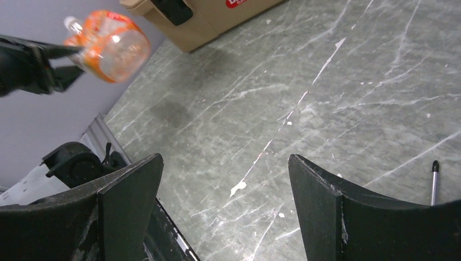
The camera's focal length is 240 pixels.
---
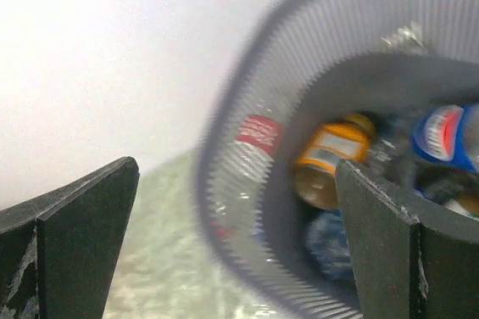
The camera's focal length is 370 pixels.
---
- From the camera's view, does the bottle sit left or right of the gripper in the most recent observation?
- Right
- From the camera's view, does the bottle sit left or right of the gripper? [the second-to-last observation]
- Left
